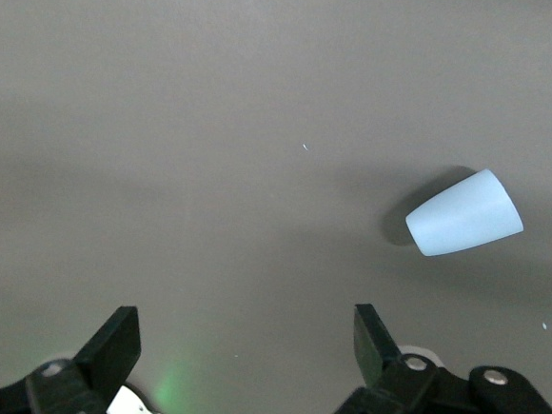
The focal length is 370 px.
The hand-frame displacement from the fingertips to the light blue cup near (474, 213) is 23.0 cm to the right, 1.6 cm up and 23.6 cm forward.
